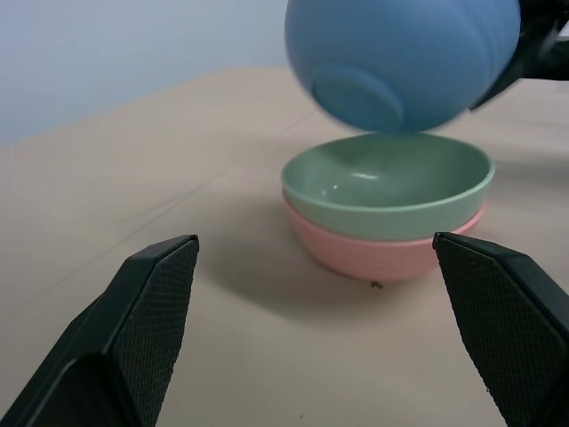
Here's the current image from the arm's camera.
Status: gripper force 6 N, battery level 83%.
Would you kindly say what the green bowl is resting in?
The pink bowl
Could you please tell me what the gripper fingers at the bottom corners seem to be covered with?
Black textured rubber or plastic
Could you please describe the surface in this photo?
It is a plain, light beige tabletop with a few small dark specks.
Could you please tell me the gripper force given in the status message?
The gripper force is 6 N.
What's the camera's distance to the green bowl at (x=387, y=183)? A rough figure will do.
286 mm
Tell me the distance from the viewpoint to point (x=490, y=288). A rough figure will do.
75 mm
Estimate the camera's range to the pink bowl at (x=373, y=256). A rough figure will do.
207 mm
